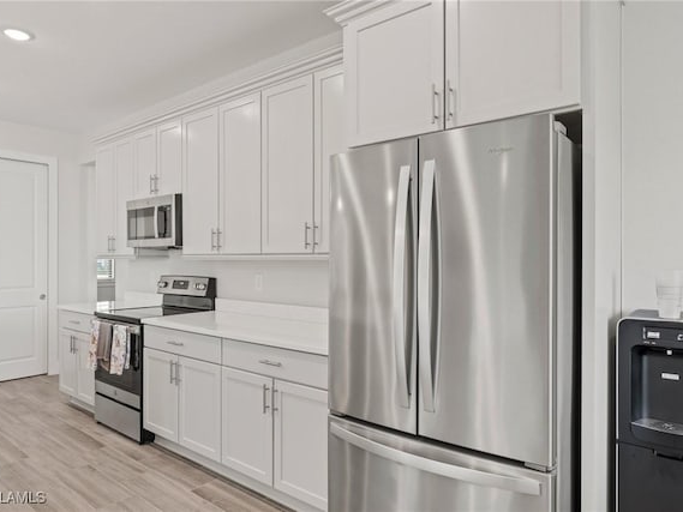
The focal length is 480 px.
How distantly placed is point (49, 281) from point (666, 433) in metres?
5.59

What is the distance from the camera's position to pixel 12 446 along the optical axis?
3342 mm

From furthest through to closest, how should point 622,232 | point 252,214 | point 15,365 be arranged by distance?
point 15,365, point 252,214, point 622,232

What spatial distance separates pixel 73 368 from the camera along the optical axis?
4.18m

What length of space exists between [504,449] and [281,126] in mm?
2194

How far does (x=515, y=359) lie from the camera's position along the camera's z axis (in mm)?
1507

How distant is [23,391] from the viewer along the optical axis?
4.66 m

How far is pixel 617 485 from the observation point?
1726 mm

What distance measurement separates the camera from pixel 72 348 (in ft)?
13.8

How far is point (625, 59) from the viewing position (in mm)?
2014

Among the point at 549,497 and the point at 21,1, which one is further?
the point at 21,1

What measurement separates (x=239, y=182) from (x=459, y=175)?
195cm

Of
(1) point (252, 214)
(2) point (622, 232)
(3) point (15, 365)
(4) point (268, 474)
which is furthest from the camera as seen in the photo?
(3) point (15, 365)

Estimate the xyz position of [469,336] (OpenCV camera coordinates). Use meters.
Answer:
(0.42, 0.26, 1.59)

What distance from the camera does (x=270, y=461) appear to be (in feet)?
8.25

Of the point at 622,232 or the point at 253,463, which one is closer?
the point at 622,232

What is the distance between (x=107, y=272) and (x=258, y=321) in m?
3.05

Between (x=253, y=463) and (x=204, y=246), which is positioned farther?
(x=204, y=246)

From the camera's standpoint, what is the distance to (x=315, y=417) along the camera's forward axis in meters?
2.31

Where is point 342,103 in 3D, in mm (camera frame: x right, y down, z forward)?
(7, -826, 2627)

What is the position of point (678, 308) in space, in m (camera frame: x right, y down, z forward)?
(1.19, 0.19, 1.69)

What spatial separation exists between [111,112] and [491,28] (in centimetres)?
400

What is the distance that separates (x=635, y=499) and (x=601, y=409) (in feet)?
1.10
